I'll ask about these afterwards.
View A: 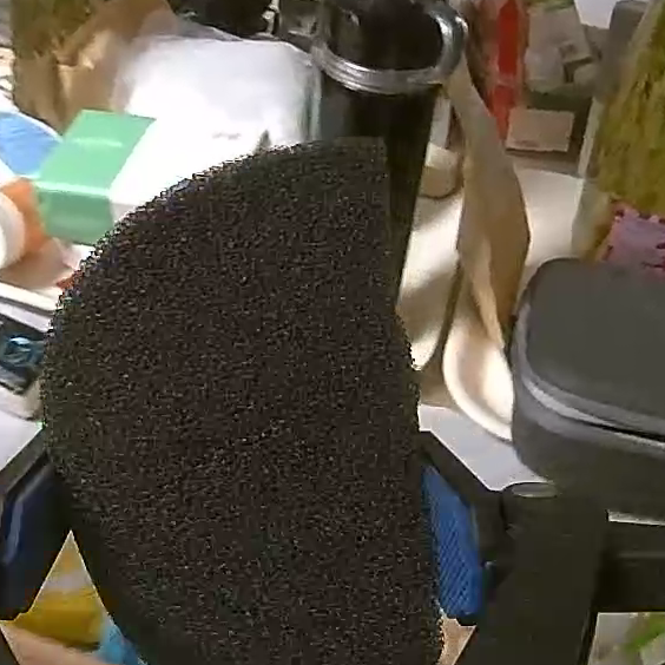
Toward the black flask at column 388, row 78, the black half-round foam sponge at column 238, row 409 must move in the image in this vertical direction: up.
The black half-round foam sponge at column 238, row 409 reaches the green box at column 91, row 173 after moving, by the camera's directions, 9.3 centimetres to the left, 6.0 centimetres up and 44.5 centimetres forward.
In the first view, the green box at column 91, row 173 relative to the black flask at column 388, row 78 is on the left.
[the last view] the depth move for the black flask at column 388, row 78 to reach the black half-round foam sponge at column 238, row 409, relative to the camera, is closer
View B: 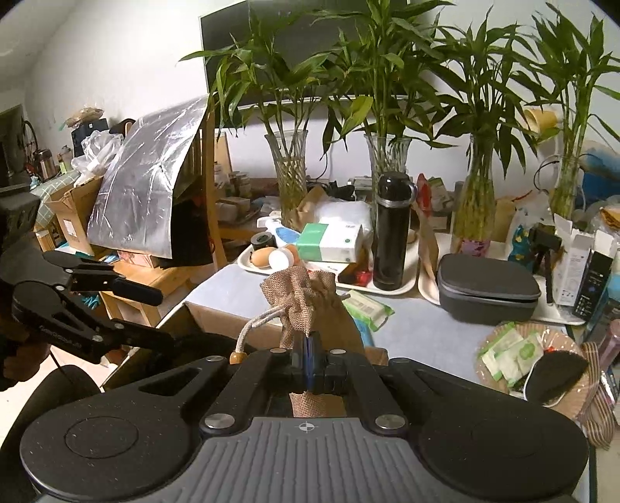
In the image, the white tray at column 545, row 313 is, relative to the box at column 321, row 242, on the right.
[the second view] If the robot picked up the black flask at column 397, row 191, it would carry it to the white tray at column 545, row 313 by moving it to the right in the frame.
